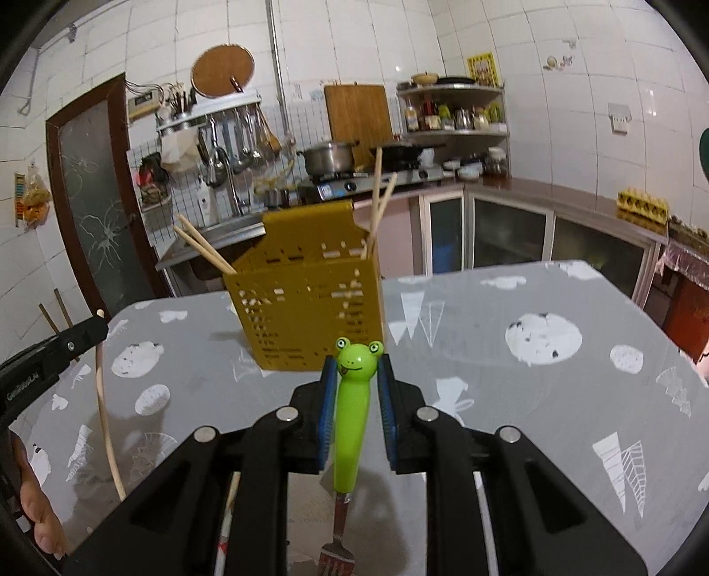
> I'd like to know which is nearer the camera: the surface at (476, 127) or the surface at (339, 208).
surface at (339, 208)
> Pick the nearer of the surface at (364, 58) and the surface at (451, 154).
surface at (364, 58)
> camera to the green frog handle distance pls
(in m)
0.107
